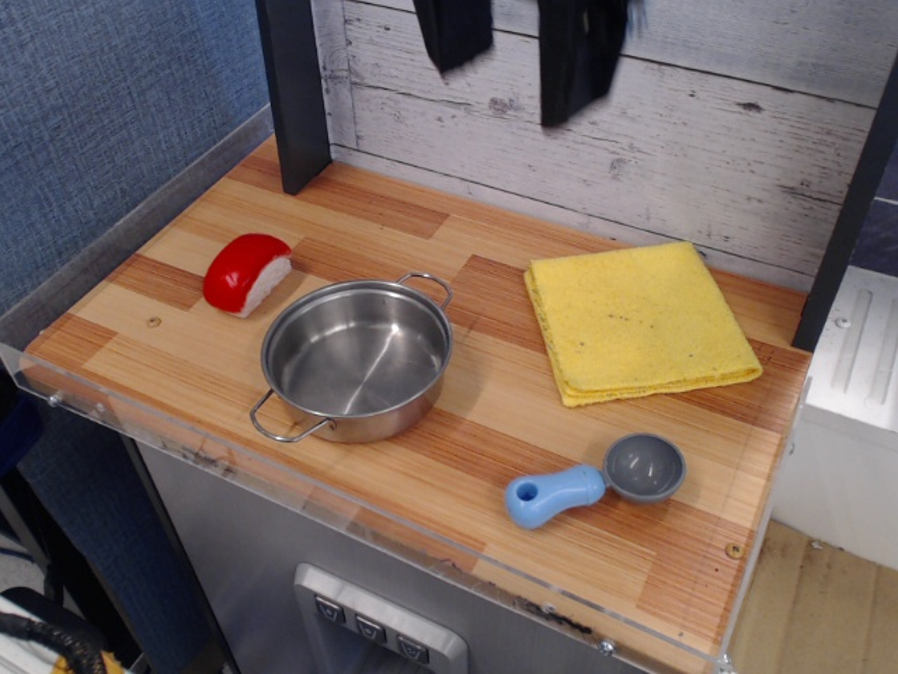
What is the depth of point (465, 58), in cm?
31.8
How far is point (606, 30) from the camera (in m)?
0.25
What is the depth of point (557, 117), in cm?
27.8
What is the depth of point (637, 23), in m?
0.25
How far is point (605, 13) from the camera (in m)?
0.25
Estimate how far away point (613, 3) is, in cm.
24.4
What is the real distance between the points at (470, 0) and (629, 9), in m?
0.08
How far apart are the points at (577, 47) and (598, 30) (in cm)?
0.8
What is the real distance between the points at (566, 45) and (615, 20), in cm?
1.6
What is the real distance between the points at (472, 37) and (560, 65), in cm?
6.6
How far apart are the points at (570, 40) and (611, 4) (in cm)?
1.5
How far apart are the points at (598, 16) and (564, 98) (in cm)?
2.8
